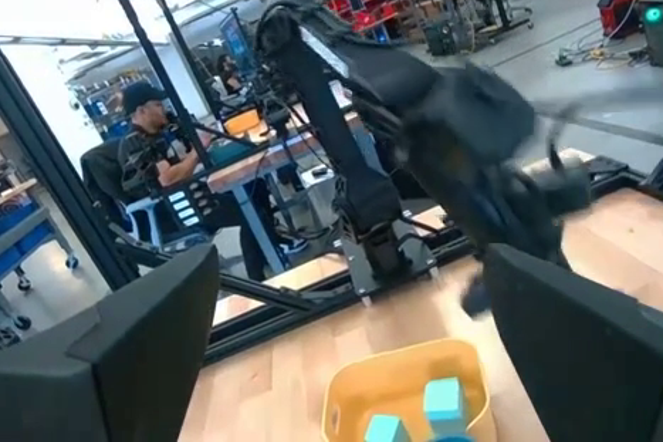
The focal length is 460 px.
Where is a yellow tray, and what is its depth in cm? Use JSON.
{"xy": [376, 385], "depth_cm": 46.5}
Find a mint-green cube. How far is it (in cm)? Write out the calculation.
Position in the image: (446, 408)
Edge pixels: (423, 410), (466, 404)
Size in pixels = √((466 - 423)² + (410 - 404)²) = 43 px
Physical size ≈ 3.7 cm
Distance = focal length × physical size / size in pixels = 460 × 3.7 / 43 = 39.6 cm
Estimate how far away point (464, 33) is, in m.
5.66
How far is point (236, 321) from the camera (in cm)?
73.1
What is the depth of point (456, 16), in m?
5.58
